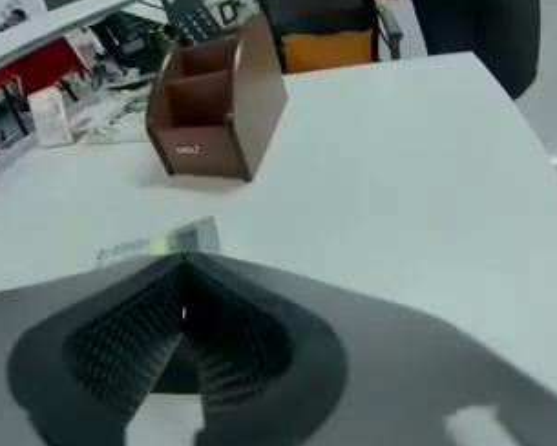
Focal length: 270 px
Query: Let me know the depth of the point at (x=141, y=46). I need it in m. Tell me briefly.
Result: The range from the camera to the point at (x=141, y=46) is 1.03 meters.
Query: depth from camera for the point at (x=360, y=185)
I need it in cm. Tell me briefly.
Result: The camera sees the point at (x=360, y=185) at a depth of 23 centimeters.
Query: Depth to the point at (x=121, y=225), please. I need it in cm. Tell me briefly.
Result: The point at (x=121, y=225) appears at a camera distance of 25 centimeters.
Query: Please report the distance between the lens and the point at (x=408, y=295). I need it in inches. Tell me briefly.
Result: The z-distance from the camera to the point at (x=408, y=295) is 7 inches.
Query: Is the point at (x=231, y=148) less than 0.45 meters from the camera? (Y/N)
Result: Y.
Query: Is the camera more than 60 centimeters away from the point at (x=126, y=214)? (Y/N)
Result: N.
